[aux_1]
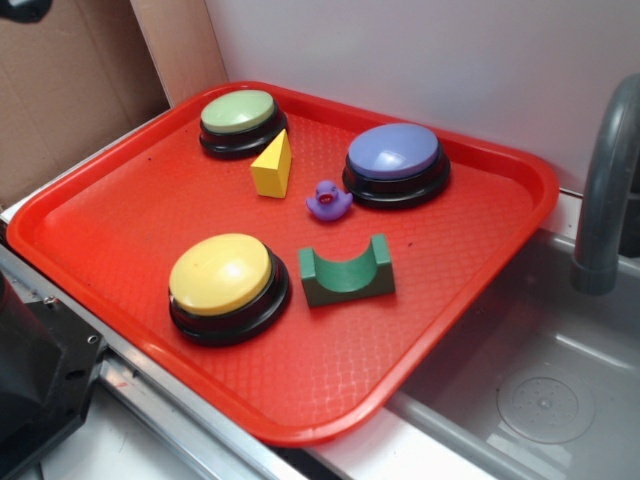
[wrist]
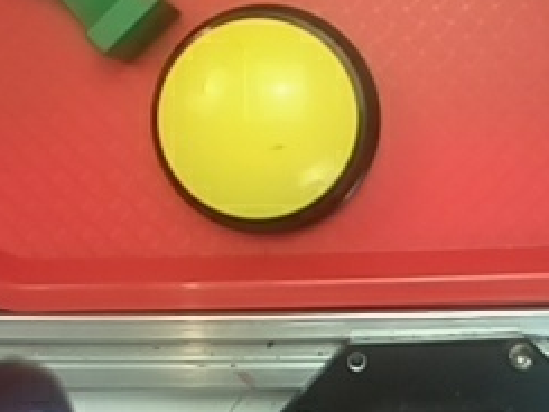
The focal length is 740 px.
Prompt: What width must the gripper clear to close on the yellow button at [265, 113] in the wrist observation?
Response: Something like 0.079 m.

